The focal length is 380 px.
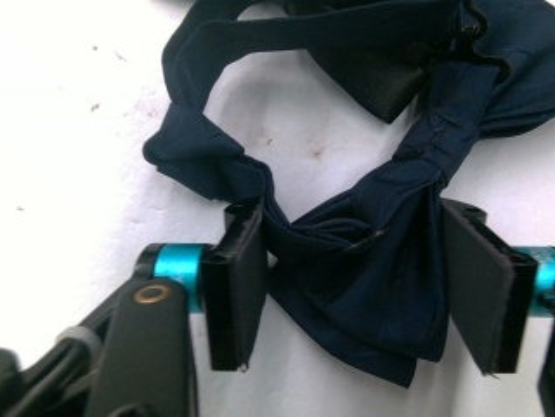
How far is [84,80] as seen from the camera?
12.3cm

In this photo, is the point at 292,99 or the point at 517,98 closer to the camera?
the point at 517,98

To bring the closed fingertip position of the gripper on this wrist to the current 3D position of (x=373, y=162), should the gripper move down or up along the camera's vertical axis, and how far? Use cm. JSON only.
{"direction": "up", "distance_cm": 2.0}

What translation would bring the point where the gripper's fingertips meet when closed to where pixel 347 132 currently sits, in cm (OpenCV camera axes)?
(0.0, -2.9, 0.2)

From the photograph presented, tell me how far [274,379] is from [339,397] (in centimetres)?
1.8

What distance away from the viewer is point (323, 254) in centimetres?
8.4

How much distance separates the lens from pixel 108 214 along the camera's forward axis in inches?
4.55

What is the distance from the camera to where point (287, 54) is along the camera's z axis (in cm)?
11.8

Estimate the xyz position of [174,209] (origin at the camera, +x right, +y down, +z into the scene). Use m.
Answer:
(-0.030, 0.000, 0.114)

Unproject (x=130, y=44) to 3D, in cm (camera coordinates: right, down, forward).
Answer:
(-4.6, -5.2, 12.4)

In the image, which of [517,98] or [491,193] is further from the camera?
[491,193]

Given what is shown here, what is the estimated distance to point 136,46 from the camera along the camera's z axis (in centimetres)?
12.3

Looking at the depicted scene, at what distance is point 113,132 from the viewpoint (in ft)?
0.391

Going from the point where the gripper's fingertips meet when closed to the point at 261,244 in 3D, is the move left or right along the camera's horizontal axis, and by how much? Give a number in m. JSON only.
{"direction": "left", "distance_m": 0.025}

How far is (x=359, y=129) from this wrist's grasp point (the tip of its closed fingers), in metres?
0.031

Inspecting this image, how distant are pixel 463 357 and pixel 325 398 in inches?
1.60

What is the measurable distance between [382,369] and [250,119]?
0.079 metres

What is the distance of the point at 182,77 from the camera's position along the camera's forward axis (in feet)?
0.281

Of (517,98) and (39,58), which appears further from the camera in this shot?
(39,58)

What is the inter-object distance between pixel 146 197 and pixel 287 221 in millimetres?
48

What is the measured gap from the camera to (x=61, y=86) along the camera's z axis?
0.404ft

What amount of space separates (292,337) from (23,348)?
0.075 meters

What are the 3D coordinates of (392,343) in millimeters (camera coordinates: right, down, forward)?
(26, 30, 82)

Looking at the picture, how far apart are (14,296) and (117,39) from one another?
0.083 metres

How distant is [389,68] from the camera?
0.091 metres
